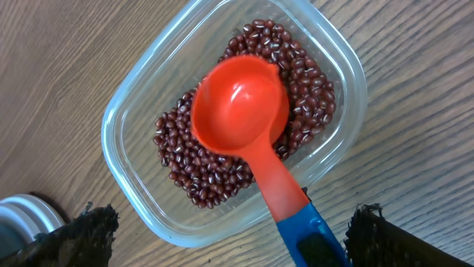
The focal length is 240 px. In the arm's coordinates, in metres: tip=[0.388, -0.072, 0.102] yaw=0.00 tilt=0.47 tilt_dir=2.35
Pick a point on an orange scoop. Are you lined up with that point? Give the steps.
Orange scoop: at (239, 110)
Spot straight below the gripper: (255, 194)
Error right in the picture ≈ -0.025 m
Error up in the picture ≈ 0.043 m
Picture right, in the arm's axes = (cos(yaw), sin(yaw)) = (cos(0.00), sin(0.00)) = (1.000, 0.000)
Picture up, in the arm's axes = (-sin(yaw), cos(yaw)) = (0.000, 1.000)
Move = error right · picture right + error up · picture up = -0.025 · (1.000, 0.000) + 0.043 · (0.000, 1.000) = (-0.025, 0.043) m
Target = tip + move = (0.388, -0.072) + (-0.025, 0.043) = (0.363, -0.029) m
Distance to move = √((-0.025)² + 0.043²) = 0.050 m
Lined up (within 0.02 m)? 0.050 ≥ 0.02, so no
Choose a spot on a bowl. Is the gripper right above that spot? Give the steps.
Bowl: at (183, 53)
Spot straight below the gripper: (255, 194)
Error right in the picture ≈ -0.053 m
Error up in the picture ≈ 0.078 m
Picture right, in the arm's axes = (cos(yaw), sin(yaw)) = (cos(0.00), sin(0.00)) = (1.000, 0.000)
Picture up, in the arm's axes = (-sin(yaw), cos(yaw)) = (0.000, 1.000)
Move = error right · picture right + error up · picture up = -0.053 · (1.000, 0.000) + 0.078 · (0.000, 1.000) = (-0.053, 0.078) m
Target = tip + move = (0.388, -0.072) + (-0.053, 0.078) = (0.335, 0.006) m
Distance to move = √((-0.053)² + 0.078²) = 0.094 m
Lined up (within 0.02 m)? 0.094 ≥ 0.02, so no
